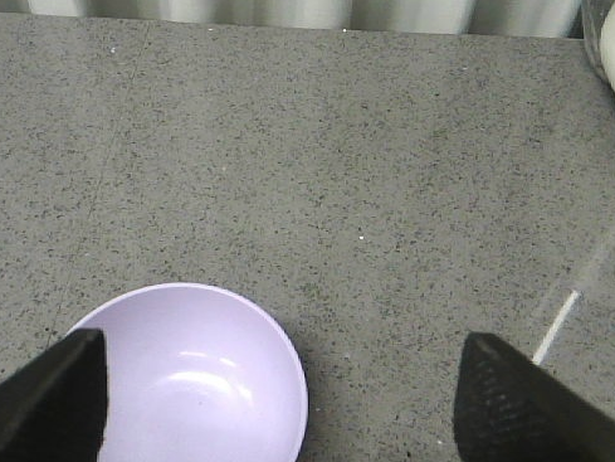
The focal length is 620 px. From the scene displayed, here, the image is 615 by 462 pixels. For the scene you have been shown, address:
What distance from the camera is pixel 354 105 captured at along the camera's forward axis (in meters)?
0.54

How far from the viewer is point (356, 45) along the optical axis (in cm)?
59.8

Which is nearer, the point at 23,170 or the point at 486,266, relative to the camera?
the point at 486,266

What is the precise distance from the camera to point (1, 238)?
16.95 inches

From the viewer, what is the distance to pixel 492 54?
598mm

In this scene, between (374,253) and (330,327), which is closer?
(330,327)

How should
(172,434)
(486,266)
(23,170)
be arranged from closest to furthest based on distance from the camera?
(172,434), (486,266), (23,170)

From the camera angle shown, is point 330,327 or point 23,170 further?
point 23,170

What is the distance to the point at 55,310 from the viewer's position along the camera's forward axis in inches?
15.60

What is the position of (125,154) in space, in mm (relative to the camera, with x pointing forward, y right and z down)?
(488, -144, -61)

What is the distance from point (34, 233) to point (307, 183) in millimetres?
201

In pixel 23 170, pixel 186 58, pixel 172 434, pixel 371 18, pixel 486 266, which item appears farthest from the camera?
pixel 371 18

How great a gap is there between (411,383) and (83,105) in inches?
13.81

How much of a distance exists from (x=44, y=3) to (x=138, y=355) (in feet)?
1.38

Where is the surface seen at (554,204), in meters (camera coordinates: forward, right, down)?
(0.479, 0.186, -0.020)

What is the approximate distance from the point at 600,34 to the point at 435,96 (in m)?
0.16

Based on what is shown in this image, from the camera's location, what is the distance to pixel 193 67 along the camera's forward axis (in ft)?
1.85

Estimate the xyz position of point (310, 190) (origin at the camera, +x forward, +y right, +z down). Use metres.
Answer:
(0.474, 0.002, -0.031)

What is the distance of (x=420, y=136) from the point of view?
1.709ft

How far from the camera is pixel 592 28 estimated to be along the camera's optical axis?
22.87 inches

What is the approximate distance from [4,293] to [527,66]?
484 millimetres

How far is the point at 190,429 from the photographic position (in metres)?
0.34

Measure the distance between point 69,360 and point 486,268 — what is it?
375 mm
